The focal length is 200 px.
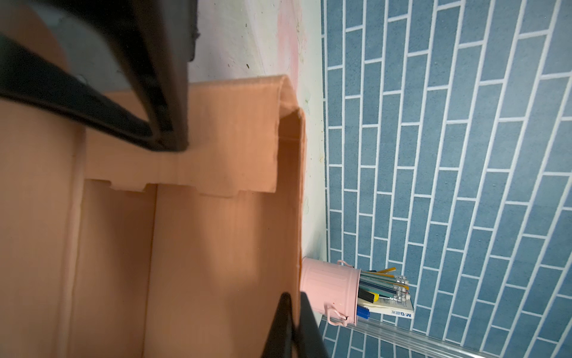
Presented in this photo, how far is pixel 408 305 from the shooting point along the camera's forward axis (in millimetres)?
350

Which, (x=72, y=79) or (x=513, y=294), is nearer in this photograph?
(x=72, y=79)

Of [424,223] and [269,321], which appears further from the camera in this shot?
[424,223]

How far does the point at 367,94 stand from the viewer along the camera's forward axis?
0.465 m

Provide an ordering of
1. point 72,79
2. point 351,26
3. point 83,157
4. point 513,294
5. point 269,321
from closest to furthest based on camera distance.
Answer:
point 72,79
point 83,157
point 269,321
point 351,26
point 513,294

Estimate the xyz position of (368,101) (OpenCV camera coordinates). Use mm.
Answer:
(181, -185, 469)

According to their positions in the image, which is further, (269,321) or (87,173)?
(269,321)

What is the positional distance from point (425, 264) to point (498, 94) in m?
0.388

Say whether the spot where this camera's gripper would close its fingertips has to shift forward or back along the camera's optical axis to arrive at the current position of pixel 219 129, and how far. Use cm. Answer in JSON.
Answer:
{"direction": "back", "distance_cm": 1.7}

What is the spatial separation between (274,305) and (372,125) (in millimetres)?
465

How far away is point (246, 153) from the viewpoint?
0.249 ft

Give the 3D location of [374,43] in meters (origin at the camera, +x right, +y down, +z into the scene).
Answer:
(0.179, -0.288, 0.430)

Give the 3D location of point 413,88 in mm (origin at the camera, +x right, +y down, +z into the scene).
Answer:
(259, -196, 427)

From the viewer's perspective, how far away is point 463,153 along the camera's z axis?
42.7 cm

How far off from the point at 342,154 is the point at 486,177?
0.301 m

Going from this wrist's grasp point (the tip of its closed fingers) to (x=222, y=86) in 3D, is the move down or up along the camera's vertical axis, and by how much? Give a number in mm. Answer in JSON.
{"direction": "up", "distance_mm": 87}

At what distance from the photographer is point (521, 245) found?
0.440m

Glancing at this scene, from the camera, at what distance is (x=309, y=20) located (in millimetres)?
383

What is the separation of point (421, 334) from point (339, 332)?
244mm

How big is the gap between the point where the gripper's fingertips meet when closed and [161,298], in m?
0.088

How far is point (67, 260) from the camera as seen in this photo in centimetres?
9.0

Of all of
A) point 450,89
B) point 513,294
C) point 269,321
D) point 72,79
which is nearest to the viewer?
point 72,79

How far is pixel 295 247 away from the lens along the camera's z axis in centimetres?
8.8

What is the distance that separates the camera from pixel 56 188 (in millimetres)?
86

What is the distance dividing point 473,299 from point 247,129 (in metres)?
0.715

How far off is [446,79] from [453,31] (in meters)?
0.076

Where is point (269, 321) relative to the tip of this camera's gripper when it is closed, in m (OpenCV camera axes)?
(-0.011, 0.020, 0.019)
